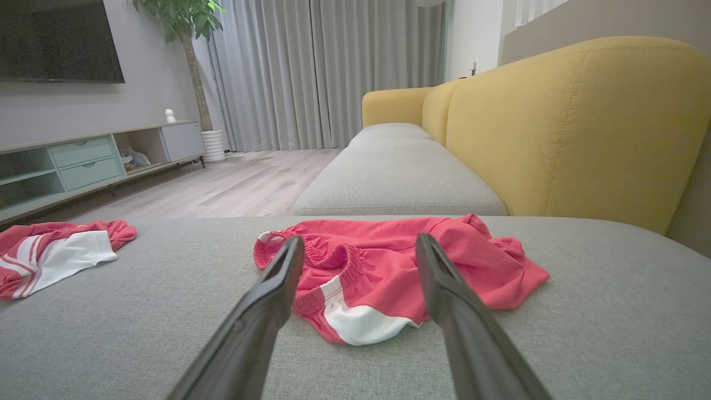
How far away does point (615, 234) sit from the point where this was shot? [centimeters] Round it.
41 centimeters
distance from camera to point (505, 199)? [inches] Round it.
28 inches
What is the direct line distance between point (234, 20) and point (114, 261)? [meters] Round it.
4.10 meters
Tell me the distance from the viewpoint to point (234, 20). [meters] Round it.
3.36 meters
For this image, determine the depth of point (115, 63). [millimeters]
2219 millimeters
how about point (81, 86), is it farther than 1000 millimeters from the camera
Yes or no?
yes
